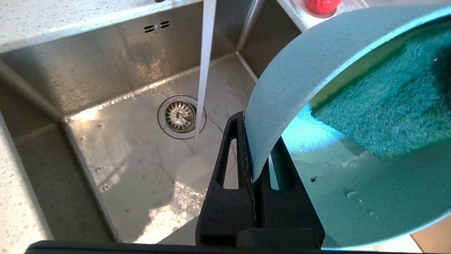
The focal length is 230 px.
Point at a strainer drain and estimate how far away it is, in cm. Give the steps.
Location: (177, 108)
Opposite edges: (175, 138), (178, 94)
Size in the image = sqrt((178 - 175)**2 + (138 - 94)**2) = 44 px
Real size ~ 10.7 cm
Depth = focal length * real size / size in the image = 230 * 10.7 / 44 = 55.9 cm
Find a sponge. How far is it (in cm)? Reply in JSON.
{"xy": [385, 106], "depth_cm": 14.4}
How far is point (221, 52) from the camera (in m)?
0.594
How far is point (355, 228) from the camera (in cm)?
15.4
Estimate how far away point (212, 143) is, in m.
0.539
